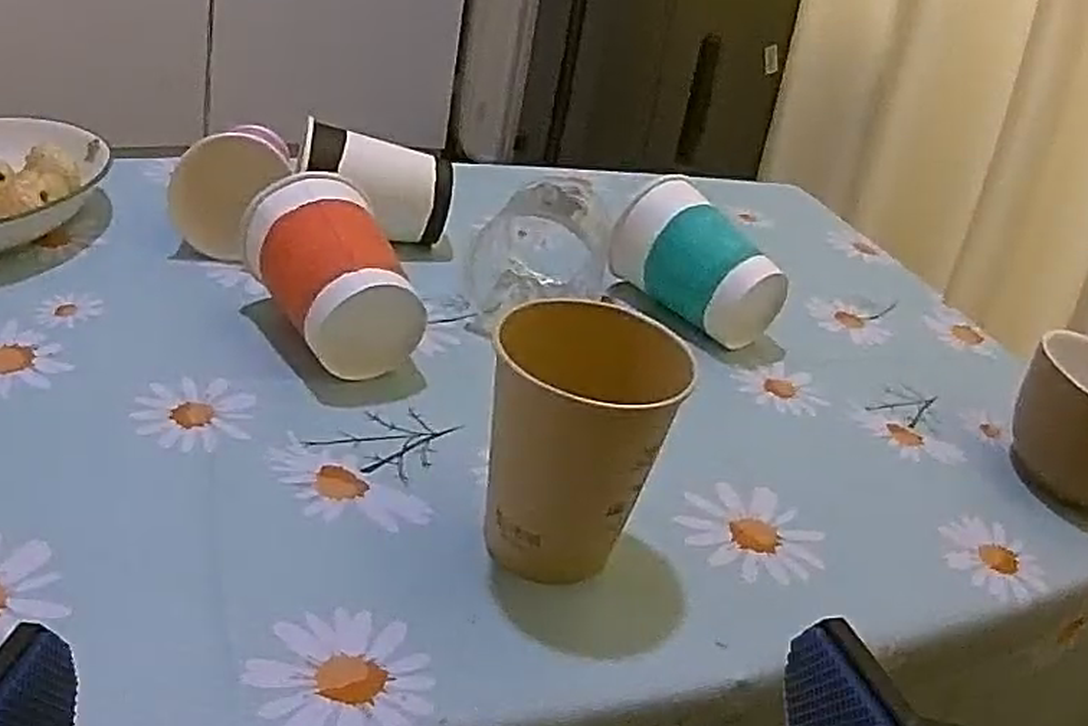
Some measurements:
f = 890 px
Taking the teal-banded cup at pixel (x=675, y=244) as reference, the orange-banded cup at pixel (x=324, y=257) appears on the left side in the photo.
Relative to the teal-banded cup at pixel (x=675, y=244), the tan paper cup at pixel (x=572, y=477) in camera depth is closer.
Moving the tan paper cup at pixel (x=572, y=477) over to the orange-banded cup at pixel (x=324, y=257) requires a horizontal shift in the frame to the left.
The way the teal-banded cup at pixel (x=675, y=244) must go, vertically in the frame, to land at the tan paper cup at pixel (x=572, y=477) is down.
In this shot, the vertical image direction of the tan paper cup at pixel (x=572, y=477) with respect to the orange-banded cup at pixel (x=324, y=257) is down.
